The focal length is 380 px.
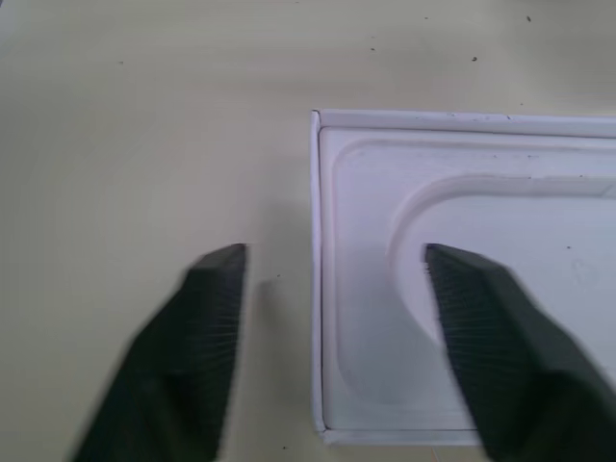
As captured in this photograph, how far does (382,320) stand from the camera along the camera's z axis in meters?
0.103

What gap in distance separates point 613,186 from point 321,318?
0.110 meters

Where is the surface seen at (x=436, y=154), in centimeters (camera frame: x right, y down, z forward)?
(4.4, -2.5, 12.6)

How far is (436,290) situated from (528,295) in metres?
0.024

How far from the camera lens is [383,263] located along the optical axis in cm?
11.1

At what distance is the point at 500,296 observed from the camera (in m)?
0.068

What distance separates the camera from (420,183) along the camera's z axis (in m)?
0.122

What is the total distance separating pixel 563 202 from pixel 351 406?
0.331 ft

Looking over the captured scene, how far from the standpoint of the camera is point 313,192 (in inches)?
4.69

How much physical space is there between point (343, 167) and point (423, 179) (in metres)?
0.026

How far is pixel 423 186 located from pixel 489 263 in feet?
0.160

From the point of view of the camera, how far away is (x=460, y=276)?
8.1 centimetres

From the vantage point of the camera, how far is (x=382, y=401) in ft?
0.307

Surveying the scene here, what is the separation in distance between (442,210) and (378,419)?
0.227ft

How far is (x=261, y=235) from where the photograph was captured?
0.419 feet

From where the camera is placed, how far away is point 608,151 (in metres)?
0.126

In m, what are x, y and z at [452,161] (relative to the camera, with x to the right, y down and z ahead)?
(0.050, -0.023, 0.126)

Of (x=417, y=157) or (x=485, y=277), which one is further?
(x=417, y=157)

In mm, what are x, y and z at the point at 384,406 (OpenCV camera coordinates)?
(20, 44, 93)

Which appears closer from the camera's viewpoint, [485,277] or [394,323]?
[485,277]

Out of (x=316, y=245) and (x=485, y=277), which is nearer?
(x=485, y=277)
